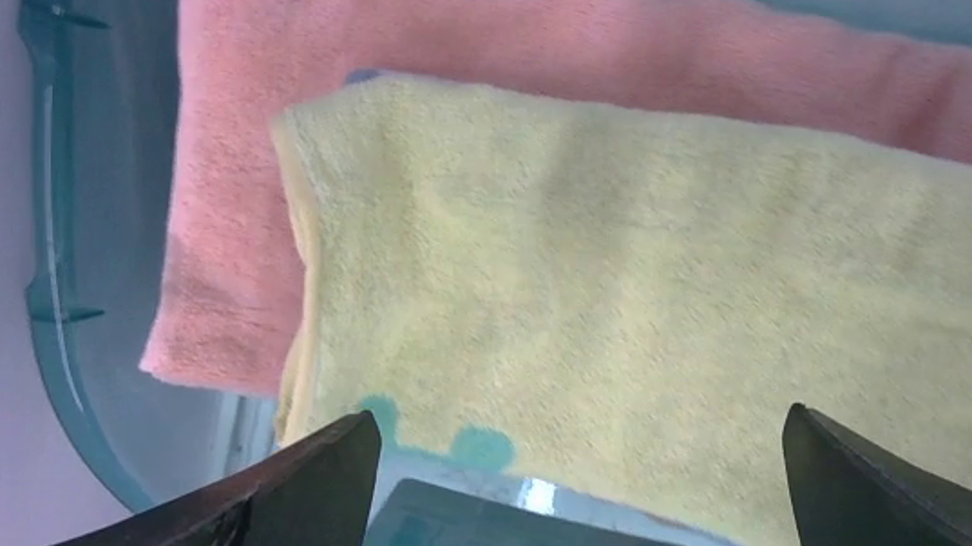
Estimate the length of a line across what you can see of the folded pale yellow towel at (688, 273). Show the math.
Physical span ≈ 12.8 cm
Edge pixels: (635, 506), (724, 119)
Apparent span = √((724 - 635)² + (506 - 119)²) = 397 px
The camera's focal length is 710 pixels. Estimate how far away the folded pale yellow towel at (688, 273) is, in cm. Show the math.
Depth = focal length · physical span / apparent span = 710 · 12.8 / 397 = 22.9 cm
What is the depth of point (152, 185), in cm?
25.9
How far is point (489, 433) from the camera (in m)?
0.24
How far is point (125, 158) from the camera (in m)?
0.25
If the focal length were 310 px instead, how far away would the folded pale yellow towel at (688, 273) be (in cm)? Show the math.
Depth = focal length · physical span / apparent span = 310 · 12.8 / 397 = 10.0 cm
